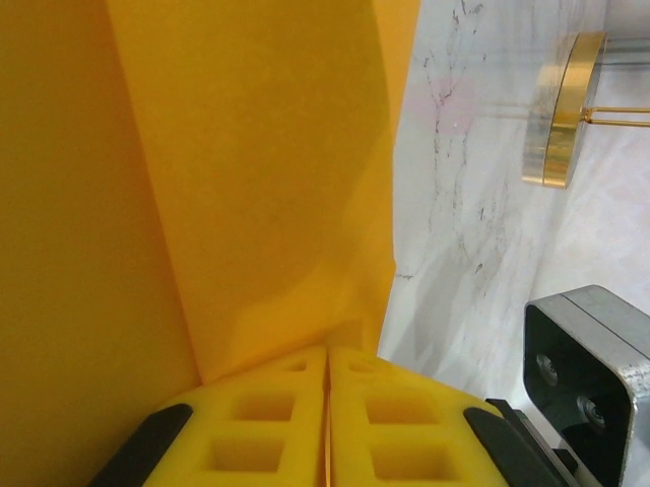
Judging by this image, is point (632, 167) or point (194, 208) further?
point (632, 167)

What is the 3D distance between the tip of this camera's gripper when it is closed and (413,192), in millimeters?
65

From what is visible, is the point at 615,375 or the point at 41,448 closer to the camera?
the point at 41,448

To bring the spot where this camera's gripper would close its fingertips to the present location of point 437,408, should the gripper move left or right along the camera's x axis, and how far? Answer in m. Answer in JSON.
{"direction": "right", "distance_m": 0.017}

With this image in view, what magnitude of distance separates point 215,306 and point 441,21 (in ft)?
0.346

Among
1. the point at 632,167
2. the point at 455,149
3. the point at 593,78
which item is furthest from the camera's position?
the point at 632,167

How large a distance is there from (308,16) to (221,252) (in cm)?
4.4

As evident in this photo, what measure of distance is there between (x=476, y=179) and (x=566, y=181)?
0.863 ft

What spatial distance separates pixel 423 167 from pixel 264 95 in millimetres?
79

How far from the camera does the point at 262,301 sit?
0.078 meters

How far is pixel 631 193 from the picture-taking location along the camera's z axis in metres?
0.596

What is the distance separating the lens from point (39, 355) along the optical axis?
46 millimetres

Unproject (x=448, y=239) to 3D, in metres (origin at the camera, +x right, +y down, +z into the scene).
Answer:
(0.055, -0.001, 0.175)

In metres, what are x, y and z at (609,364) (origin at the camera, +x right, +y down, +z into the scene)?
(0.069, 0.030, 0.095)

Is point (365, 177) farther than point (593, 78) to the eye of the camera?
No

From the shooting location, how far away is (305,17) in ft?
0.225

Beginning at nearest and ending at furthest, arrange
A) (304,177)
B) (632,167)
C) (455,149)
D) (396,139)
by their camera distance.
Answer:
(304,177), (396,139), (455,149), (632,167)

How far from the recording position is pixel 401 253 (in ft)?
0.442

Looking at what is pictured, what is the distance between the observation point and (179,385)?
66 mm

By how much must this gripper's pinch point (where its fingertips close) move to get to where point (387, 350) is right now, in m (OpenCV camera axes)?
(0.022, 0.010, 0.051)

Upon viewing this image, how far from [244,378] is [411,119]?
0.086m

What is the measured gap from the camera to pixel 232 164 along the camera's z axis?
0.064 m

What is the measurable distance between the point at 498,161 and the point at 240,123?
192mm

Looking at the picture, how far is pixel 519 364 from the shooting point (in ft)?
2.212

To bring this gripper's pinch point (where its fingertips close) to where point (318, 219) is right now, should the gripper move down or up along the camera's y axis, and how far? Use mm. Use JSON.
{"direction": "up", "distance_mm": 34}

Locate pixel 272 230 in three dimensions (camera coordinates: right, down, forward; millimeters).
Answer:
(-10, -2, 76)

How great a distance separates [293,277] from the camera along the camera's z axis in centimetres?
8.4
